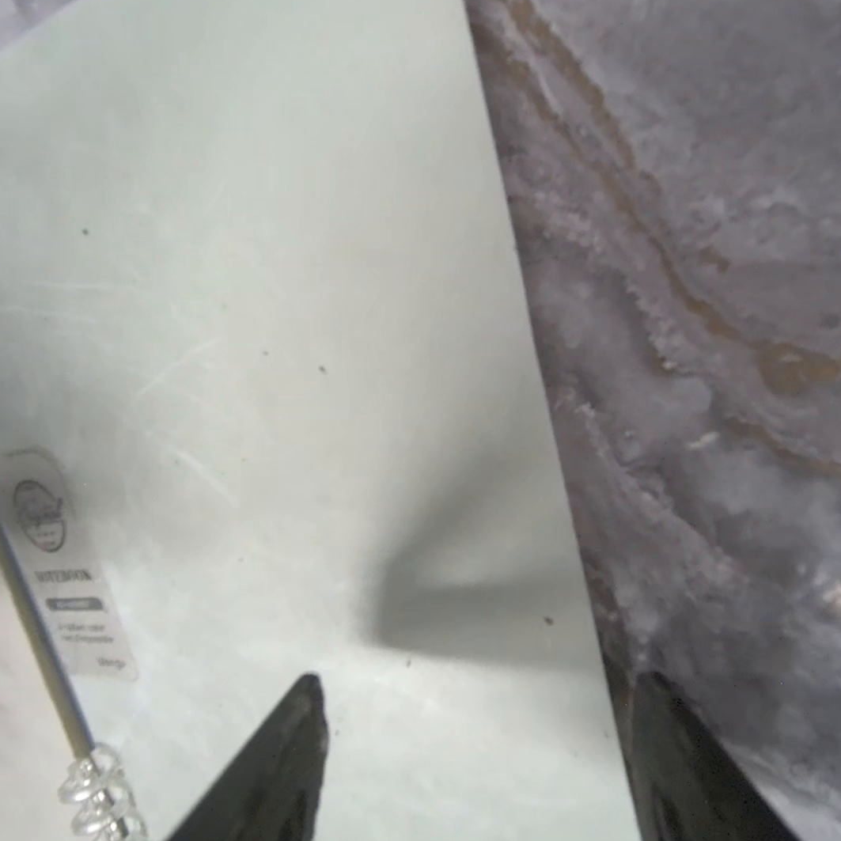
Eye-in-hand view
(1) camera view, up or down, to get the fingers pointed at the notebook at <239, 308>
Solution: up
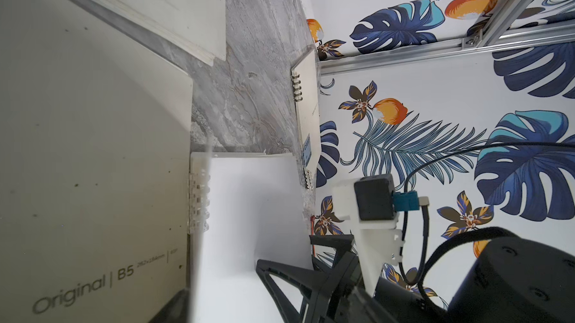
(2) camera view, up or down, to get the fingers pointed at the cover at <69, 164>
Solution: up
